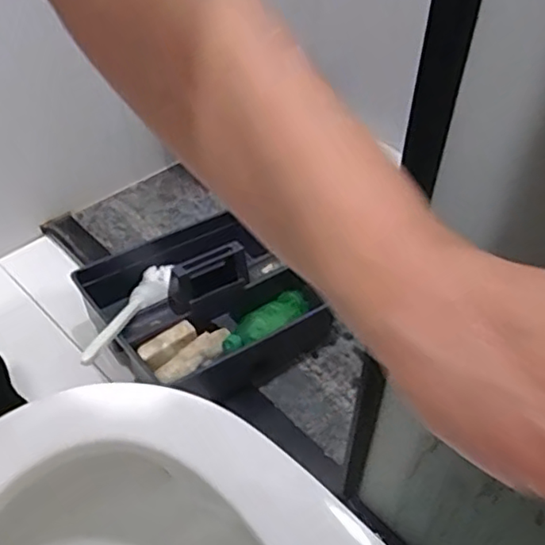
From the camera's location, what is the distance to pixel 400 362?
160 millimetres

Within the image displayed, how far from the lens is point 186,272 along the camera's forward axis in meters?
1.018

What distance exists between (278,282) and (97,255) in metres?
0.406

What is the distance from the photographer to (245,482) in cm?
54.1

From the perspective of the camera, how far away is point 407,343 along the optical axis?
0.156 metres

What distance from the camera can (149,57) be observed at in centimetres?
24.0

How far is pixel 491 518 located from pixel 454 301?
562mm

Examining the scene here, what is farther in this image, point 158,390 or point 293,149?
point 158,390

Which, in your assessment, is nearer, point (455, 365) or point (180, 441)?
point (455, 365)

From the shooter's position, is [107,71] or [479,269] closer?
[479,269]

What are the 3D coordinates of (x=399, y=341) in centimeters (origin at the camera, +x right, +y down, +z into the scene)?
(3.3, 1.8, 15.8)

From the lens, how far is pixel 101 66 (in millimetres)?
270

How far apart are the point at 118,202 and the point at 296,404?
64.5 centimetres

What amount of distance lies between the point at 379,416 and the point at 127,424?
0.311 m

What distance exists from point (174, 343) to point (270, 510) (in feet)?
1.737

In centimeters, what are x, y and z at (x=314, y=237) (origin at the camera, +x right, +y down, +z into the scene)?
(1.3, -1.0, 18.7)

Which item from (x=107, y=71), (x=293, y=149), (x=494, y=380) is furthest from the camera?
(x=107, y=71)

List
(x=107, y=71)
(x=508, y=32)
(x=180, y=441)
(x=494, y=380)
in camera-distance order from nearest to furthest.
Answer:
(x=494, y=380)
(x=107, y=71)
(x=508, y=32)
(x=180, y=441)

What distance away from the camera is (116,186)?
1.456 m

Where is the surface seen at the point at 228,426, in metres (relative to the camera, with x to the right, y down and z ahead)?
(-0.041, 0.147, 0.576)

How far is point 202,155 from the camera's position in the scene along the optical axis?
0.761 ft

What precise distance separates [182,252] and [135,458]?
631 millimetres

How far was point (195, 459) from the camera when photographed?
557mm
